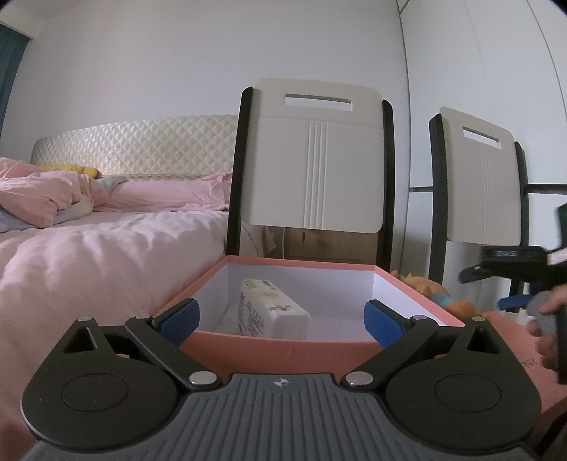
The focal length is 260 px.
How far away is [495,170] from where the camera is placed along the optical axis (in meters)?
0.50

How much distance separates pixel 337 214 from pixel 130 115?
1.48 meters

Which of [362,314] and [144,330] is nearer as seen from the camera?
[144,330]

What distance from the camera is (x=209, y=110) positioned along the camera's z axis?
4.309ft

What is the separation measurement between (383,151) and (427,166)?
847 millimetres

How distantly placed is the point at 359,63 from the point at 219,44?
2.787 feet

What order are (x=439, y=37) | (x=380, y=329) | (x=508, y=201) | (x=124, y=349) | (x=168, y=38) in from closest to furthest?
(x=124, y=349), (x=380, y=329), (x=508, y=201), (x=439, y=37), (x=168, y=38)

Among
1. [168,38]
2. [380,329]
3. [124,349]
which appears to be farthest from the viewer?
[168,38]

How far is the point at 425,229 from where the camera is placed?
1192mm

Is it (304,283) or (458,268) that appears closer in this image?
(304,283)

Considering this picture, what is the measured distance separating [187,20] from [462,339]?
2.01m

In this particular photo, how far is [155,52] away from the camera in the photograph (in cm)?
126.5

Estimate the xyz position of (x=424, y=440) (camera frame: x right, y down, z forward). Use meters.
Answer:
(0.028, 0.040, 0.035)

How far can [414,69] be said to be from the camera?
1174 mm

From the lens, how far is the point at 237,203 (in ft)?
1.71

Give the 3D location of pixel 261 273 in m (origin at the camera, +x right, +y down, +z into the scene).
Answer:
(-0.038, 0.068, 0.513)

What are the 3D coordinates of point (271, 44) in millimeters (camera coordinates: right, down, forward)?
(-59, -1144, 1268)

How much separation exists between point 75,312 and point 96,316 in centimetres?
1.9

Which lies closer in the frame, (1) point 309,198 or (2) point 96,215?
(1) point 309,198

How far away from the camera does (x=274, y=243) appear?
1.18 metres

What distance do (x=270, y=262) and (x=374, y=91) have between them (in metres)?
0.45

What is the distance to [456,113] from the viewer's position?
1.657 feet

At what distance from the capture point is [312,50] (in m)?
1.27
